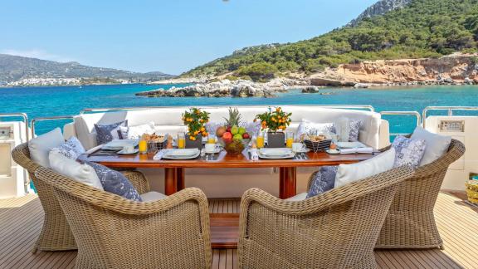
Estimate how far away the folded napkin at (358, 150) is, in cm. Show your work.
Endpoints: (339, 150), (374, 150)
Actual span: about 25.2 cm
Span in the image = 374 - 339 = 35 px
Focal length: about 400 px
Distance = focal length * actual span / span in the image = 400 * 25.2 / 35 = 288.0 cm
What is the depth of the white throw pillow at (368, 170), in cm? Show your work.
Endpoints: (335, 177), (395, 157)
Actual span: about 26.1 cm
Span in the image = sqrt((395 - 335)^2 + (177 - 157)^2) = 63 px
Distance = focal length * actual span / span in the image = 400 * 26.1 / 63 = 165.7 cm
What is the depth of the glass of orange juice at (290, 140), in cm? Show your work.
Endpoints: (290, 132), (289, 147)
Actual span: about 12.1 cm
Span in the image = sqrt((290 - 289)^2 + (147 - 132)^2) = 15 px
Distance = focal length * actual span / span in the image = 400 * 12.1 / 15 = 322.7 cm
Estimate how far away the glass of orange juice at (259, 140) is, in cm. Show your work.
Endpoints: (260, 132), (260, 148)
Actual span: about 12.4 cm
Span in the image = 148 - 132 = 16 px
Distance = focal length * actual span / span in the image = 400 * 12.4 / 16 = 310.0 cm
